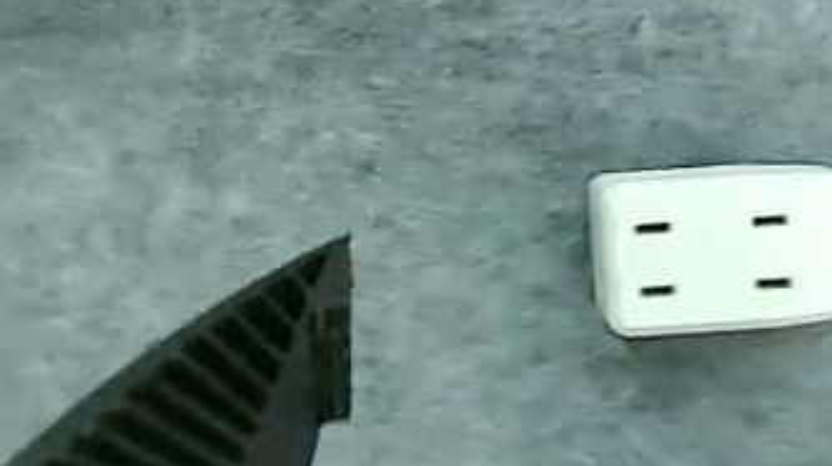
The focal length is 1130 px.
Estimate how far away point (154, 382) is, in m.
0.106
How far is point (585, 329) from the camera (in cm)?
23.1
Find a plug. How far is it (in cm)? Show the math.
Position in the image: (705, 246)
Endpoints: (739, 167), (749, 330)
Size in the image = √((749 − 739)² + (330 − 167)²) = 163 px
Actual size ≈ 3.0 cm
Distance = focal length × actual size / size in the image = 1130 × 3.0 / 163 = 20.8 cm
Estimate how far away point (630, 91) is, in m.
0.232
